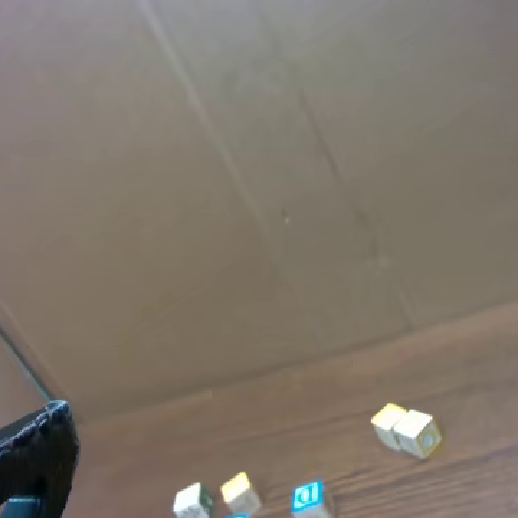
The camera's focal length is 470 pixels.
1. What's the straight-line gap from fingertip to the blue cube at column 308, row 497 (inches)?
About 15in
